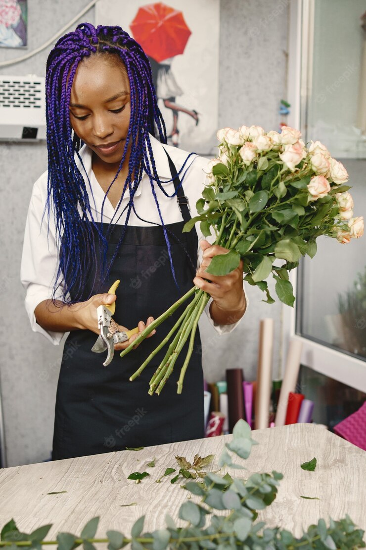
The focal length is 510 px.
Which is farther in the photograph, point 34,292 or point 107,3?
point 107,3

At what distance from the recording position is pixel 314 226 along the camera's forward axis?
102 cm

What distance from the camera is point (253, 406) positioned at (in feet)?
8.27

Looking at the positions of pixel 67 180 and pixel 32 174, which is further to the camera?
pixel 32 174

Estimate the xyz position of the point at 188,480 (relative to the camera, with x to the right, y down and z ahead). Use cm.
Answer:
(1, 40, 98)

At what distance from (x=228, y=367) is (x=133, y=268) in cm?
139

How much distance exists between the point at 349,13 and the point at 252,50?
49 cm

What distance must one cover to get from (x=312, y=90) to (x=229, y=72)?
407mm

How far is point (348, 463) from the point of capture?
1057mm

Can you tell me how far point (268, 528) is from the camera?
680mm

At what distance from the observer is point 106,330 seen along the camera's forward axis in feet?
3.91

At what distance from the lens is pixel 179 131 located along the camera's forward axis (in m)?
2.39

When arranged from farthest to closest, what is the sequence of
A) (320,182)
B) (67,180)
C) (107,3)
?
(107,3), (67,180), (320,182)

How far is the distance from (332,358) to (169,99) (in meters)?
1.39

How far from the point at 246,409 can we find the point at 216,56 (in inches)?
66.0

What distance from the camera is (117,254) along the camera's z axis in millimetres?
1402

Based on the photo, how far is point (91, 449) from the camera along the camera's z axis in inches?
55.1

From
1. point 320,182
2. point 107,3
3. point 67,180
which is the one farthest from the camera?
point 107,3

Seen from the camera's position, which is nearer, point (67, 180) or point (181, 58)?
point (67, 180)

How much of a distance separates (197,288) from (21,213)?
1.43 metres

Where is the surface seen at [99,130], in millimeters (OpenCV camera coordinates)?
(-200, -343, 1214)

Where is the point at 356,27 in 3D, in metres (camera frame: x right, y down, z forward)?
(0.73, -1.04, 2.14)

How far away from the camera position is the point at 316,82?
95.1 inches
